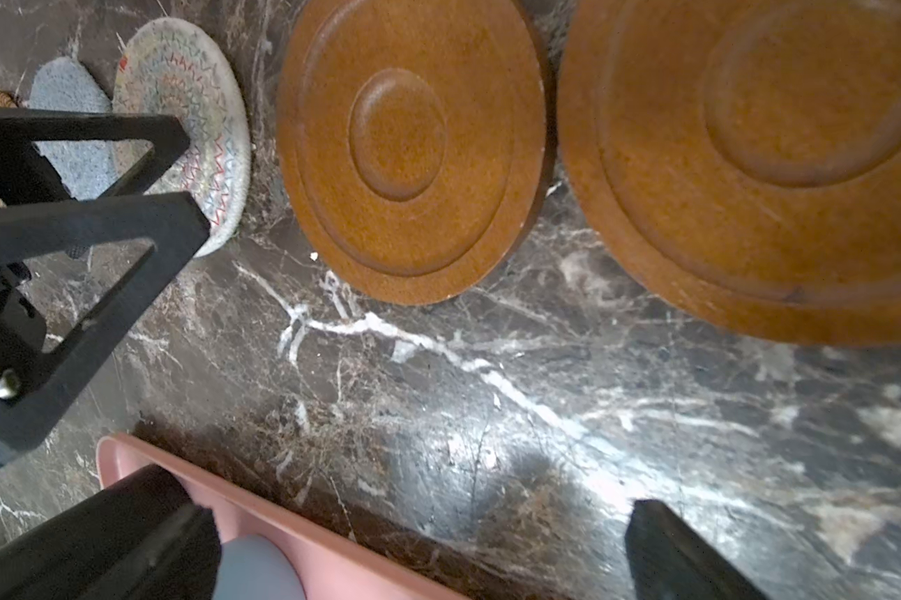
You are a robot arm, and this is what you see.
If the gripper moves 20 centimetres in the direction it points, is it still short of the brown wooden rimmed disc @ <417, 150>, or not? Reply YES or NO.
NO
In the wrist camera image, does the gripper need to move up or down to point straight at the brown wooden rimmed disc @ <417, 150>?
That's a move up.
